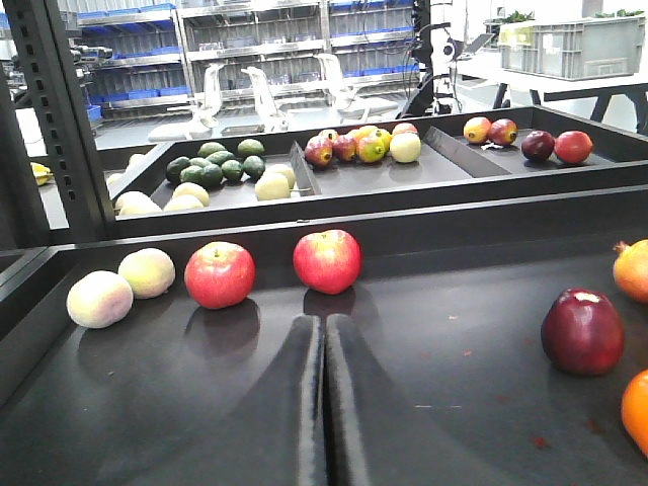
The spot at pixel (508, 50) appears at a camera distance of 101in.
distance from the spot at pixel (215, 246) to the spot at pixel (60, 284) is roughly 10in
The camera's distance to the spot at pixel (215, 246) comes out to 29in.
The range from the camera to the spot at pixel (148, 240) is 32in.
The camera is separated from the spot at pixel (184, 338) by 26in.
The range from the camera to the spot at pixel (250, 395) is 3in.
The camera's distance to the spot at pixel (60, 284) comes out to 31in.
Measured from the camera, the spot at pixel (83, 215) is 33in away.
